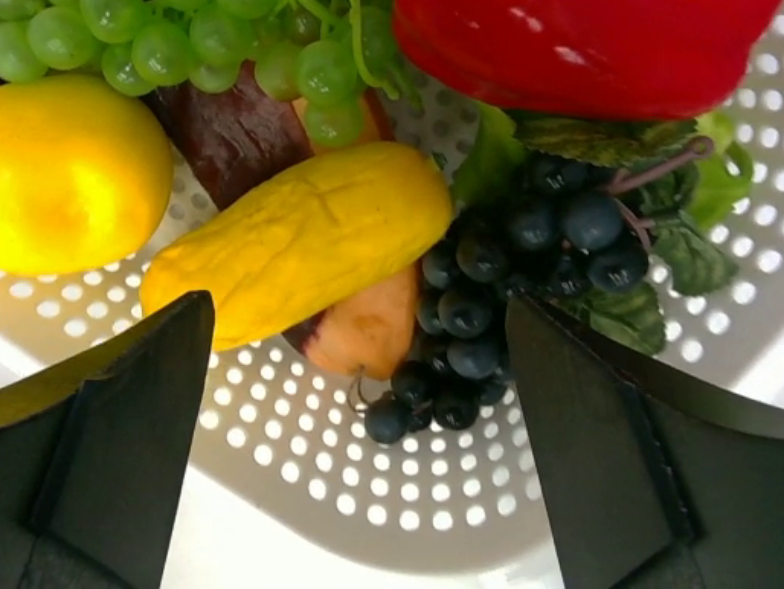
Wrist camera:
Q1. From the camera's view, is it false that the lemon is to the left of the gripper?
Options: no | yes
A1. no

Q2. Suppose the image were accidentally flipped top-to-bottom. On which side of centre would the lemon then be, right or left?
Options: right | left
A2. left

